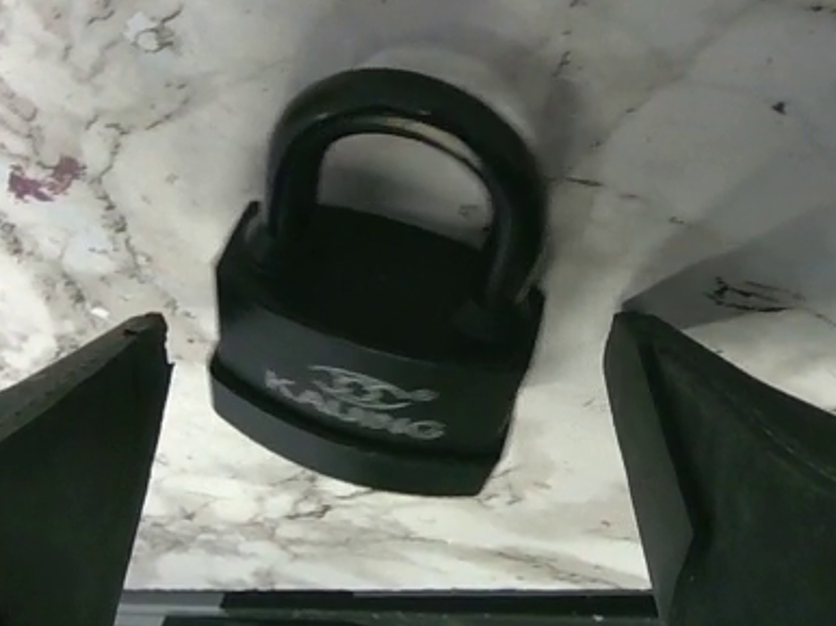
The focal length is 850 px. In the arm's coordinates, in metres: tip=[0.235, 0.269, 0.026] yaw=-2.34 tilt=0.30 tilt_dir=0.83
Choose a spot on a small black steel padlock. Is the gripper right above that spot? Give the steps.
Small black steel padlock: at (371, 358)
Spot straight below the gripper: (395, 336)
Offset right in the picture ≈ 0.001 m
Offset up in the picture ≈ 0.013 m (measured parallel to the ground, though from here the point appears below the landing spot)
Picture right, in the arm's axes = (cos(yaw), sin(yaw)) = (cos(-2.34), sin(-2.34)) = (-0.696, -0.718)
Picture up, in the arm's axes = (-sin(yaw), cos(yaw)) = (0.718, -0.696)
Move = offset right × picture right + offset up × picture up = 0.001 × (-0.696, -0.718) + 0.013 × (0.718, -0.696) = (0.009, -0.010) m
Target = tip + move = (0.235, 0.269) + (0.009, -0.010) = (0.244, 0.259) m
Distance to move = √(0.009² + (-0.010)²) = 0.013 m
Lined up (within 0.02 m)? 0.013 < 0.02, so yes
